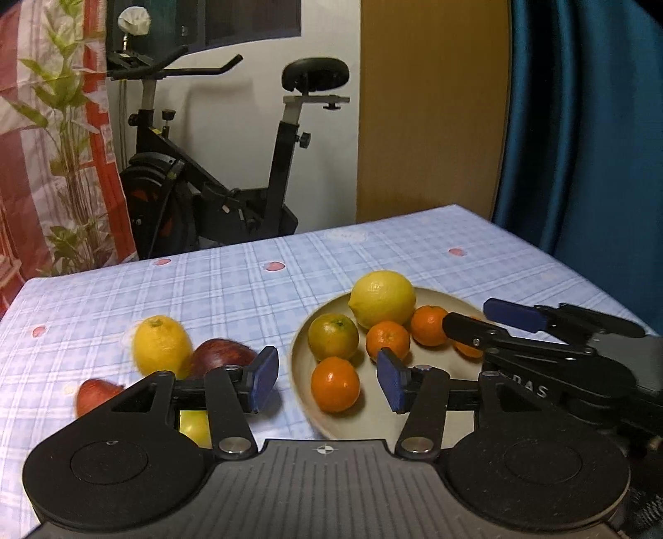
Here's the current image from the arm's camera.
<question>greenish-yellow citrus visible? Answer yes or no.</question>
<answer>Yes.</answer>
<question>Length of the straight line joining the dimpled yellow lemon seen at (160, 344) and the point at (281, 205), in inches?</question>
<answer>About 32.0 inches.</answer>
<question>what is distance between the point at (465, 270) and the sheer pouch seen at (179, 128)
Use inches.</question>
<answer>I don't see any sheer pouch in this image.</answer>
